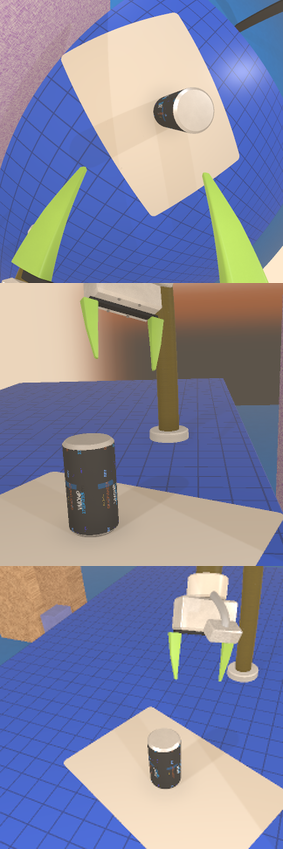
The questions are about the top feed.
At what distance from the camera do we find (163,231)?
1.215 feet

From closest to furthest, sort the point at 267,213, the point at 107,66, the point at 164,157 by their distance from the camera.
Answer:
1. the point at 107,66
2. the point at 164,157
3. the point at 267,213

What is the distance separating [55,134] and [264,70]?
1.972 feet

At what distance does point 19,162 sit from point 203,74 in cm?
47.3

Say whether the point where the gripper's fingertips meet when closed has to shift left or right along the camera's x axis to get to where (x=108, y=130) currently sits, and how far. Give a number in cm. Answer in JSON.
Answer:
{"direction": "left", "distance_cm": 6.7}

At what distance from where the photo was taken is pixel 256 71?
341 mm

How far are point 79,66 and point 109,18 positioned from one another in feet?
0.426

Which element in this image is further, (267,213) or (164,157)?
(267,213)

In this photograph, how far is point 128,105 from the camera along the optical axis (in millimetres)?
305

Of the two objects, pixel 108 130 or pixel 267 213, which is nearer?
pixel 108 130

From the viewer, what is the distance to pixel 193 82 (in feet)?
1.041

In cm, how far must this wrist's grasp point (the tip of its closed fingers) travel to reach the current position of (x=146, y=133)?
21.0

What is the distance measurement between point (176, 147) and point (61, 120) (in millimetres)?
252

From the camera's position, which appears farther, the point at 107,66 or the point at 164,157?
the point at 164,157

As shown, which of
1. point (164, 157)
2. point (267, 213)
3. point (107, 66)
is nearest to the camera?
point (107, 66)

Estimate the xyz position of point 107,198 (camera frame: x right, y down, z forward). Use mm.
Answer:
(-78, 128, 330)

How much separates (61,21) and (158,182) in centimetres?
67.2

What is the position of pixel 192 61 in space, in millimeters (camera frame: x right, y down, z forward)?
(112, -182, 308)

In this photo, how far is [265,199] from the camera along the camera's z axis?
0.435 metres

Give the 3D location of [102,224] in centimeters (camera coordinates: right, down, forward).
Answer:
(-10.0, 20.1, 33.8)

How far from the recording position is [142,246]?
36.9 centimetres

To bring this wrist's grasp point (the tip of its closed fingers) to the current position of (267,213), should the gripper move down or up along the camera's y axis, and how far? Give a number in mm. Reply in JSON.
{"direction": "down", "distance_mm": 290}

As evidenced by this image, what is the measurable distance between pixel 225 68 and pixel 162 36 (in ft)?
0.583

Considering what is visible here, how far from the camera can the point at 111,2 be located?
0.843 m

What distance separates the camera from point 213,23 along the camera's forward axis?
298mm

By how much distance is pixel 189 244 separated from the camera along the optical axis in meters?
0.397

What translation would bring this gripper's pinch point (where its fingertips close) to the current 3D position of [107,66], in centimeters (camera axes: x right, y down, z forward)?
(-7.3, -17.1, 17.1)
